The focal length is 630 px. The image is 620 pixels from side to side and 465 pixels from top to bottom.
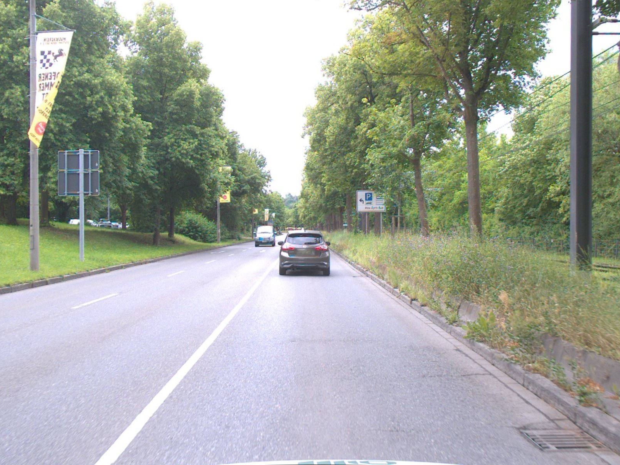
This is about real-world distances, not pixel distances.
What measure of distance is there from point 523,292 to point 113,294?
10.3 meters

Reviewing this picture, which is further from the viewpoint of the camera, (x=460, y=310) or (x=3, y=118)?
(x=3, y=118)

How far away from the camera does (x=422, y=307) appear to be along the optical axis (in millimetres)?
11995

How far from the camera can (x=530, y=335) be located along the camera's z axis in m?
6.81

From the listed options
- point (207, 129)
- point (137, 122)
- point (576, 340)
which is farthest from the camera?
point (207, 129)

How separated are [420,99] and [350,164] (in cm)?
1235

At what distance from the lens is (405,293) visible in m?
14.1

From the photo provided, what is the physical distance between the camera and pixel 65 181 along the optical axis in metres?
26.5

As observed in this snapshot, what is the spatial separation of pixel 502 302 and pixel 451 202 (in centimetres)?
7038

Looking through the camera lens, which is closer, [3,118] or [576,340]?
[576,340]

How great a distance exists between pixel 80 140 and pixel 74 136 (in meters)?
0.45

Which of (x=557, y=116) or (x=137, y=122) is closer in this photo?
(x=137, y=122)

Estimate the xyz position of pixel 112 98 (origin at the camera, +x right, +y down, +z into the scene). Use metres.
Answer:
(-10.59, -6.85, 33.51)

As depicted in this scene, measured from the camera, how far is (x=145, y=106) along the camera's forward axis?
44071 mm

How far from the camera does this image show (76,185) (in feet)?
86.9

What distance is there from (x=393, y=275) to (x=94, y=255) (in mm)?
16918

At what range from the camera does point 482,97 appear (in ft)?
61.9

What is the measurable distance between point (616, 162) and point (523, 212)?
56.8 ft

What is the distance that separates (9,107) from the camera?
31373 millimetres

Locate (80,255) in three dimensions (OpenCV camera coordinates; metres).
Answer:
(-10.26, 0.99, 28.00)

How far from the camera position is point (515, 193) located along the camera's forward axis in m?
58.7

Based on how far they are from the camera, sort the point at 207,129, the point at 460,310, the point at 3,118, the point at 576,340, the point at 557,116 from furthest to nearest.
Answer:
the point at 207,129 > the point at 557,116 > the point at 3,118 > the point at 460,310 > the point at 576,340

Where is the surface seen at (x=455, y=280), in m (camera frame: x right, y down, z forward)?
(2.59, 0.81, 11.13)
